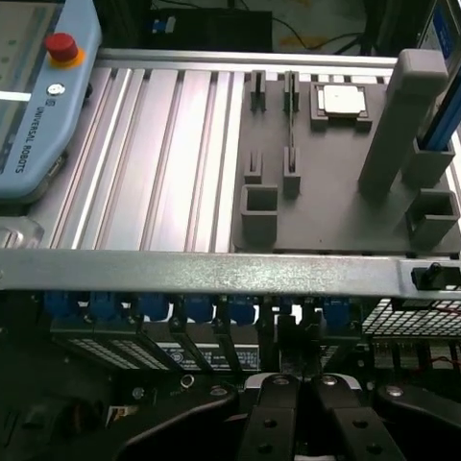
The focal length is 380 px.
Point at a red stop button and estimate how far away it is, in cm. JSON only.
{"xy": [61, 47], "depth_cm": 38.6}
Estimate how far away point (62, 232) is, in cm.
34.0
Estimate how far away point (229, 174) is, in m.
0.379
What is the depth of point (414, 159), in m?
0.346
